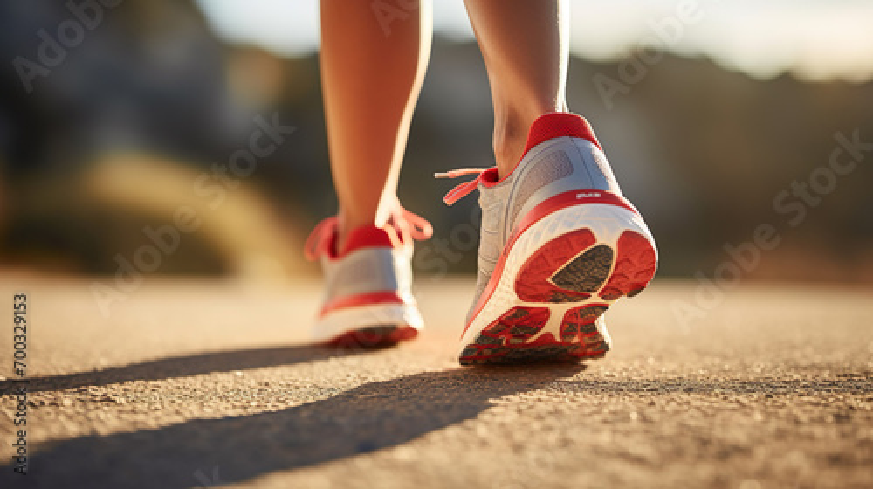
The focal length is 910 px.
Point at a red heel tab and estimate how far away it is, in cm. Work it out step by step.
Pixel: (559, 130)
Edges: (528, 133), (591, 126)
Size in the image = sqrt((591 - 528)^2 + (133 - 126)^2) = 63 px
True size: about 5.6 cm
Depth = focal length * true size / size in the image = 910 * 5.6 / 63 = 80.9 cm
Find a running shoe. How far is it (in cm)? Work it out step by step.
Pixel: (552, 250)
Edges: (531, 360), (578, 116)
Size in the image = sqrt((578 - 531)^2 + (360 - 116)^2) = 248 px
True size: about 21.4 cm
Depth = focal length * true size / size in the image = 910 * 21.4 / 248 = 78.5 cm
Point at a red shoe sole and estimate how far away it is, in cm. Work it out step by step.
Pixel: (563, 287)
Edges: (461, 364), (648, 240)
Size in the image = sqrt((648 - 461)^2 + (364 - 240)^2) = 224 px
True size: about 18.9 cm
Depth = focal length * true size / size in the image = 910 * 18.9 / 224 = 76.8 cm
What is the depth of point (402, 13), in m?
1.057
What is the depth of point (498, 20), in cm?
83.7
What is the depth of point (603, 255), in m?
0.736
